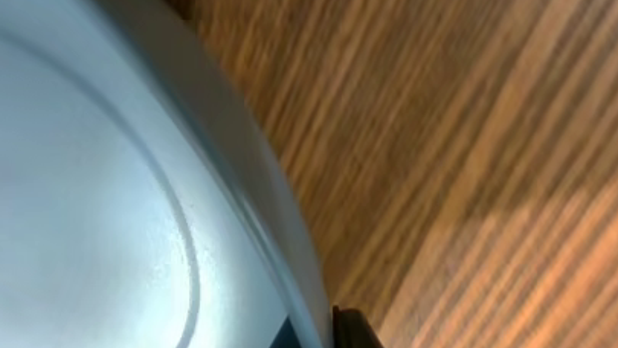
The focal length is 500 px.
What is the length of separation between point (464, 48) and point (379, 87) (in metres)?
0.018

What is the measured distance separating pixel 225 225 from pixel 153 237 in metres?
0.018

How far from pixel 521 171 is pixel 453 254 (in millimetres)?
24

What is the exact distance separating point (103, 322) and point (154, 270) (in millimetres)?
23

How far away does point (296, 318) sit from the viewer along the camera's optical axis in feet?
0.240

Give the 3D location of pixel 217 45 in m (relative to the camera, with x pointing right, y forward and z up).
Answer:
(-0.018, 0.100, 0.026)

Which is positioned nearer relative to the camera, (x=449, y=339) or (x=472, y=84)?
(x=472, y=84)

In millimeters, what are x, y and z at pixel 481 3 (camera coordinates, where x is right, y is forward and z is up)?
(31, 87, 31)

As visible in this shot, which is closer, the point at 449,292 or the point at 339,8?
the point at 339,8

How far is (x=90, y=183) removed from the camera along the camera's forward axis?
10.6cm

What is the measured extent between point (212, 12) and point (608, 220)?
9.1 centimetres

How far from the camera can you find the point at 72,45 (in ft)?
0.303

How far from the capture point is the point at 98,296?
0.120 m

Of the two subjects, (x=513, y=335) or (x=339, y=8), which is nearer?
(x=339, y=8)

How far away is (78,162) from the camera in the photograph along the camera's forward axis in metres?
0.105

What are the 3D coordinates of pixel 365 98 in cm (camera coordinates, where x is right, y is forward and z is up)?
(1.2, 9.9, 1.5)

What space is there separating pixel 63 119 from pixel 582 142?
0.103 meters

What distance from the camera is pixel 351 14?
92 mm

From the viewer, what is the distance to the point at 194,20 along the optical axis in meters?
0.099

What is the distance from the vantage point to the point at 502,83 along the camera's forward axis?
92mm

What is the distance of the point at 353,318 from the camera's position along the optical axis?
0.084 metres
